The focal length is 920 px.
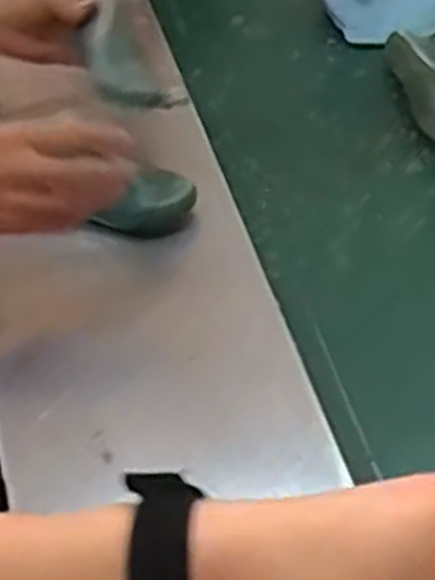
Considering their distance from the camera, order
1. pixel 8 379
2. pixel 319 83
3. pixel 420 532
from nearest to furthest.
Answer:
pixel 420 532
pixel 8 379
pixel 319 83

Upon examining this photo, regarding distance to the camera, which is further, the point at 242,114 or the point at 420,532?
the point at 242,114

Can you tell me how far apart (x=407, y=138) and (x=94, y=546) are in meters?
0.711

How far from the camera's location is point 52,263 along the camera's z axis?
2.628 feet

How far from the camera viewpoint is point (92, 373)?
0.766 metres

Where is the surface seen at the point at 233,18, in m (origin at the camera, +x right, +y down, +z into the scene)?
(0.018, -0.317, 1.064)

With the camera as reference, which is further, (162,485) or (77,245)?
(77,245)

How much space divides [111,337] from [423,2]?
554 mm

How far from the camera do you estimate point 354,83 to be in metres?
0.997

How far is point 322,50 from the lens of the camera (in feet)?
3.378

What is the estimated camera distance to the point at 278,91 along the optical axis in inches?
39.06

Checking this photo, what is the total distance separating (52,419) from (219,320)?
6.21 inches

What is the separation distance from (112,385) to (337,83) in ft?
1.459

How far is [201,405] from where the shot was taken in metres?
0.755

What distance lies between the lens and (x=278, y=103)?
0.983 m

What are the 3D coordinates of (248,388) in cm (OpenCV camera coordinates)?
(2.6, 8.0, 75.9)

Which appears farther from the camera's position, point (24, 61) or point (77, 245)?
point (24, 61)

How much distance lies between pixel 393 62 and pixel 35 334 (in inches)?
19.30

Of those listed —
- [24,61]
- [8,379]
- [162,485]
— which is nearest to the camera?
[162,485]

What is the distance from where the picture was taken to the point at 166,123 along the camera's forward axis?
0.942 m

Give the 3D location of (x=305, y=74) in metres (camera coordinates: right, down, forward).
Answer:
(0.098, -0.239, 1.008)

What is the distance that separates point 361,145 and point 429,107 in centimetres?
8.0

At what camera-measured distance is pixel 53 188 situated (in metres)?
0.687
